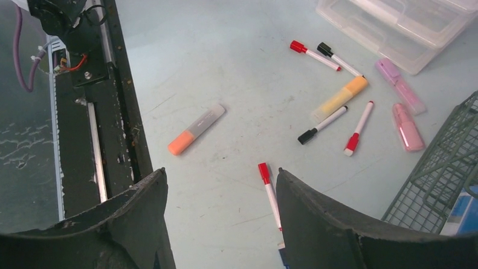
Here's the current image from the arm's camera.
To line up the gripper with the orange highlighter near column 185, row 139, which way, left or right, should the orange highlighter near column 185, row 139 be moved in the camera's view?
right
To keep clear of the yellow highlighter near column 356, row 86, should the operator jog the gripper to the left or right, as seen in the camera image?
left
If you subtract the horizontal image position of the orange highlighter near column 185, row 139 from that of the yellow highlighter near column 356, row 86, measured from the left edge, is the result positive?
yes
